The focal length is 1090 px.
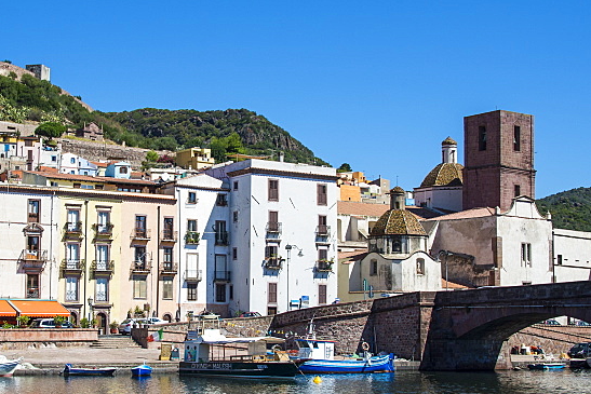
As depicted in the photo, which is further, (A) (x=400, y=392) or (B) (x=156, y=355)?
(B) (x=156, y=355)

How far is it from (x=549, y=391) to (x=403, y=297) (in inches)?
615

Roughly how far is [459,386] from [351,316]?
15.7 metres

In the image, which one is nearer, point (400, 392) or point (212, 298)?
point (400, 392)

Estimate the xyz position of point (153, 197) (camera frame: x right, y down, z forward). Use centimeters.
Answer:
(-994, 0, 7589)

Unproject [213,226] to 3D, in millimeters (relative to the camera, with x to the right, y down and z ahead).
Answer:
(-6014, 2141, 79372)

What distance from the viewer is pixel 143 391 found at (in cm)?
5305

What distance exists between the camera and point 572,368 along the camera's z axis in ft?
257

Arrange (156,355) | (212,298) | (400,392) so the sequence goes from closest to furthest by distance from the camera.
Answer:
(400,392) → (156,355) → (212,298)

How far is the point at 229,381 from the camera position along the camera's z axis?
60655mm

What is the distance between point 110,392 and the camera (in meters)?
51.4

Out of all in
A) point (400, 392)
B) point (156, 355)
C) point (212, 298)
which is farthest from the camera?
point (212, 298)

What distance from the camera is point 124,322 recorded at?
72.4 metres

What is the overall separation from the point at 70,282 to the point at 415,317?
74.9 ft

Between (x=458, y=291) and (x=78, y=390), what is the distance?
89.7ft

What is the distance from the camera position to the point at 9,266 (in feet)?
227

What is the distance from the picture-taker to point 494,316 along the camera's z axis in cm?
6665

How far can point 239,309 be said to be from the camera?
78128mm

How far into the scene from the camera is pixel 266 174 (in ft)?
261

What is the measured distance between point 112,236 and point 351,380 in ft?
66.7

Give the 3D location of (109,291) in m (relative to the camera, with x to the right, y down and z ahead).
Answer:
(-12.62, 6.46, 73.13)

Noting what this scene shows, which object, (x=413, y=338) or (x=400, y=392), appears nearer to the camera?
(x=400, y=392)

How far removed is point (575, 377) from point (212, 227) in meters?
27.1
